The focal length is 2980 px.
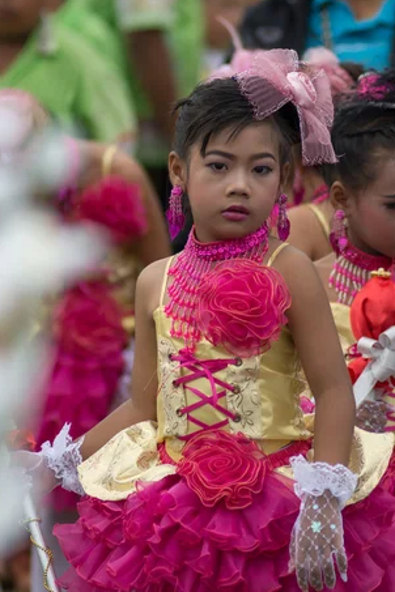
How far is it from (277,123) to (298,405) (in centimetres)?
53

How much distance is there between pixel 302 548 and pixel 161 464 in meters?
0.60

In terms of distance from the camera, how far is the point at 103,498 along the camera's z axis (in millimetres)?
5483

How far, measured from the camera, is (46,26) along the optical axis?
34.6 ft

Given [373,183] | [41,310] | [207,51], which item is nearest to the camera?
[41,310]

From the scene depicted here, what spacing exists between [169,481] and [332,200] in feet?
4.05

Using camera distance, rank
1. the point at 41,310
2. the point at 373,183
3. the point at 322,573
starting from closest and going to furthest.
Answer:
the point at 41,310 < the point at 322,573 < the point at 373,183

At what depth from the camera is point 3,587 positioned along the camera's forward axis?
10.5m

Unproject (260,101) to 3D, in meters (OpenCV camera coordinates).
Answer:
(0.12, -0.35, 5.40)

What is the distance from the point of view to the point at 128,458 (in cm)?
556

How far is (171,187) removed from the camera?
5.82 m

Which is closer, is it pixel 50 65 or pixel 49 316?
pixel 49 316

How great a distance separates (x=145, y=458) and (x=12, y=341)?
9.21ft

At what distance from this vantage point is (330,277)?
6487 mm

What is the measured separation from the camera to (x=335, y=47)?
8.89 metres

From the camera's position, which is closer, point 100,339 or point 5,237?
point 5,237

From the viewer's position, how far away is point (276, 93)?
545 centimetres

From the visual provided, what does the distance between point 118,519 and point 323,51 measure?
8.44 ft

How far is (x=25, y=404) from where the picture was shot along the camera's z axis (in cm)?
285

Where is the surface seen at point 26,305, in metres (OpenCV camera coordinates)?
(-0.16, 0.01, 2.80)

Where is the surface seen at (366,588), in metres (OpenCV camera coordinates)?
(0.30, 0.51, 5.20)

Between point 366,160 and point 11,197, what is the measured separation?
3.21m

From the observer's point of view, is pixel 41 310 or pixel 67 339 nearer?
pixel 41 310
